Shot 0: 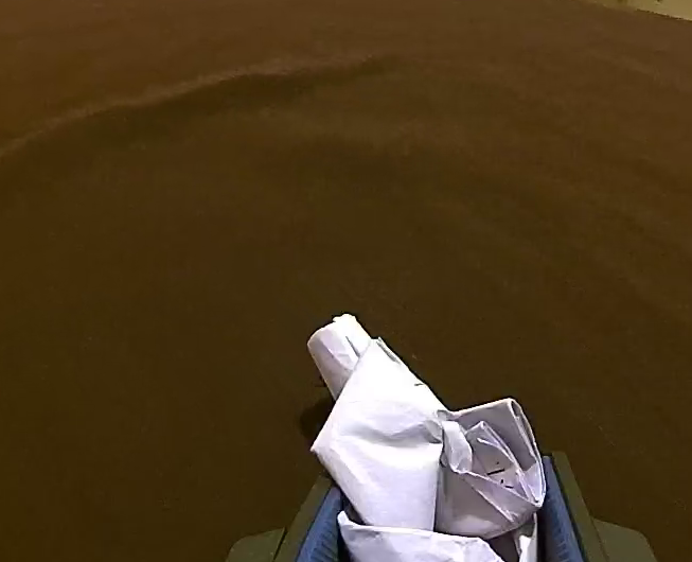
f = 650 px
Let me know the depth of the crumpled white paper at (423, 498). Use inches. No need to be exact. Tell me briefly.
About 4 in from the camera.

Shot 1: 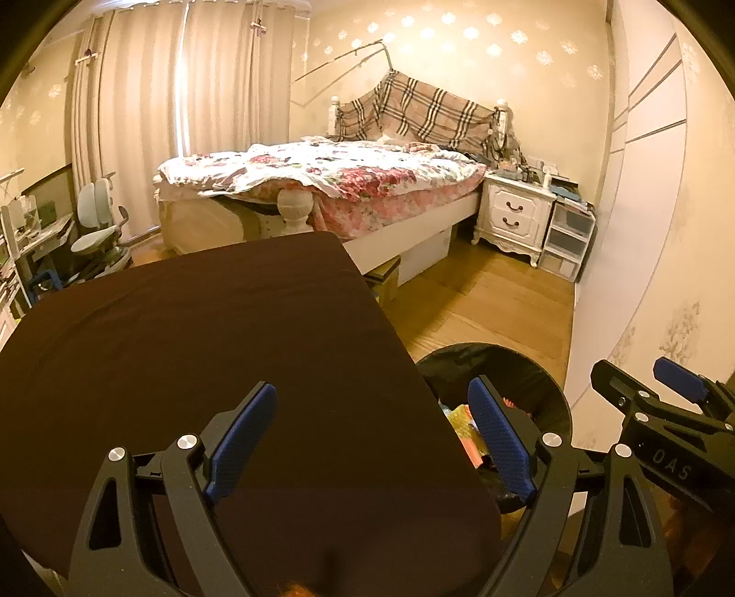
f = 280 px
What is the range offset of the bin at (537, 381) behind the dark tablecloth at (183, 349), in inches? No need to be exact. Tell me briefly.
Depth difference is 6 in.

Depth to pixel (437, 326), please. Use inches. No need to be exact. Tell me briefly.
I'd estimate 47 in.

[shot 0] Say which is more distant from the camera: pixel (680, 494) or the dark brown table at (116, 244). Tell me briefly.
My answer is the dark brown table at (116, 244).

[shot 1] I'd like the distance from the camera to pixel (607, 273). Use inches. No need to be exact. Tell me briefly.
About 33 in from the camera.

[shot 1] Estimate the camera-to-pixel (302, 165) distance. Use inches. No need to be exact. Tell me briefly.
That's 32 in.

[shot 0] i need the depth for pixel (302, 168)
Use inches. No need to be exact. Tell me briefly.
8 in, roughly.

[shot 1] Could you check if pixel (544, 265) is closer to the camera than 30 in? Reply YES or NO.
NO

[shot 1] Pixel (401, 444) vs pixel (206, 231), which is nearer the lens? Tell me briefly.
Pixel (401, 444) is nearer.

